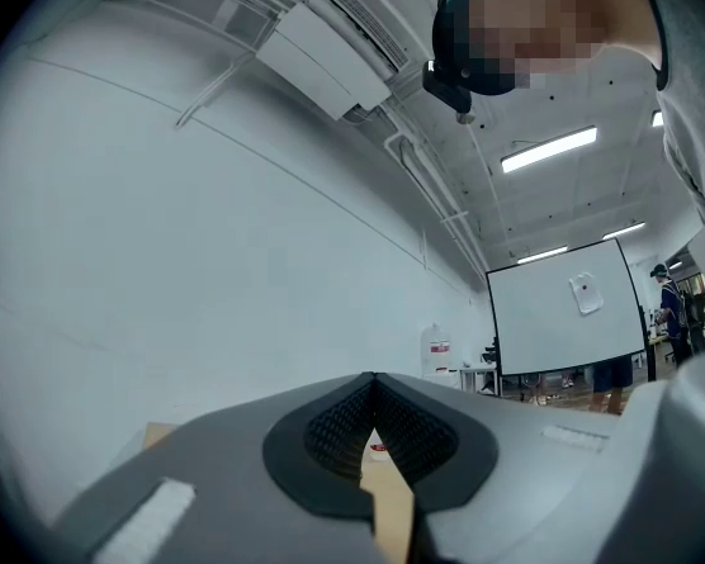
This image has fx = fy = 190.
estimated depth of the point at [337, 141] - 151.2 centimetres.
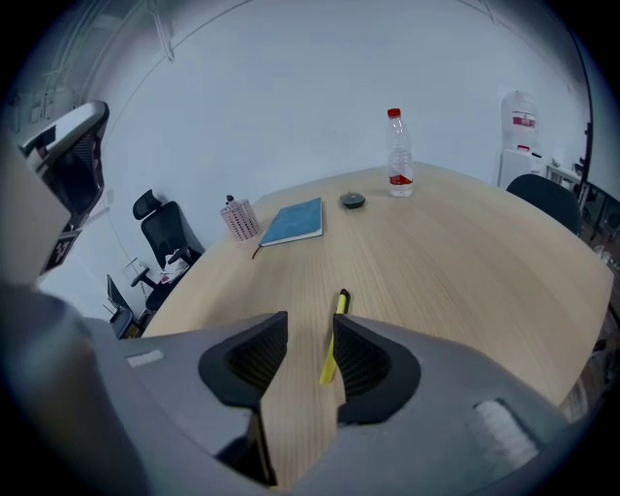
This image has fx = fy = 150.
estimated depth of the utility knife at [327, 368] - 10.7 centimetres.
